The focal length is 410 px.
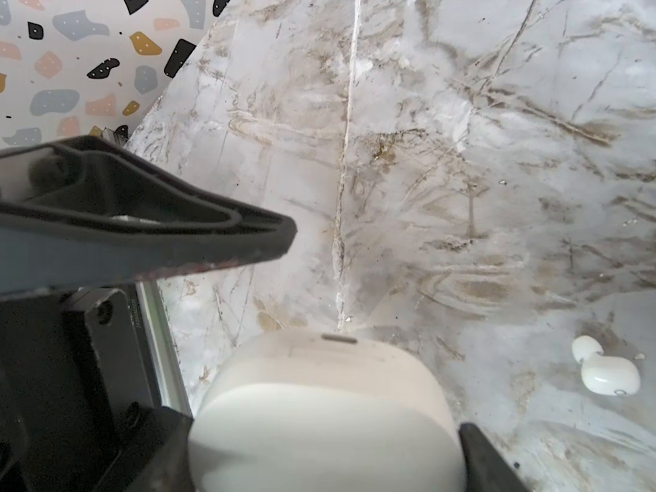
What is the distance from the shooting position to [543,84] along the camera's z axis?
0.240m

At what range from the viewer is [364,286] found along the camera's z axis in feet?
0.910

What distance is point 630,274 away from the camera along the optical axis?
195 mm

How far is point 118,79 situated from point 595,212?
58.6 centimetres

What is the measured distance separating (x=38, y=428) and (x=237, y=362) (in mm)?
74

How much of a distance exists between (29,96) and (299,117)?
1.331 feet

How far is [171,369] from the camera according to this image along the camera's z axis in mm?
369

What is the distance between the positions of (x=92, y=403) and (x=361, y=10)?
336 millimetres

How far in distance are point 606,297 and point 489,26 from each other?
18.0 cm

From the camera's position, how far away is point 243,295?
13.37 inches

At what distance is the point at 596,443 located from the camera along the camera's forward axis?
0.622 ft

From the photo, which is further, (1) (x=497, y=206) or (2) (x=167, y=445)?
(1) (x=497, y=206)

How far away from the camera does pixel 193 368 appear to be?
1.154ft

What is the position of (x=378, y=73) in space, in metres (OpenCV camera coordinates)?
(0.040, -0.130, 0.316)

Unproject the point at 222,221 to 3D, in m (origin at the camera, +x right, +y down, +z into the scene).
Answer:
(-0.027, -0.006, 0.104)

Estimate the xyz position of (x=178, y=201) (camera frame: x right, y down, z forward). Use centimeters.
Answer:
(-4.1, -1.2, 11.1)

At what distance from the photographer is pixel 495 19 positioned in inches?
10.57

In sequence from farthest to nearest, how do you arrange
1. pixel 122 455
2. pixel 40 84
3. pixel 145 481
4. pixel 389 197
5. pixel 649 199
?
pixel 40 84
pixel 389 197
pixel 649 199
pixel 122 455
pixel 145 481

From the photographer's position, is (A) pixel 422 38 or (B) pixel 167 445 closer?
(B) pixel 167 445

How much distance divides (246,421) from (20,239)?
5.5cm

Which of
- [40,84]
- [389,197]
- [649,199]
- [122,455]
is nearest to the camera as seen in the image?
[122,455]

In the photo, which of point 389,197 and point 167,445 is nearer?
point 167,445

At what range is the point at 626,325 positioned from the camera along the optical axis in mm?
193
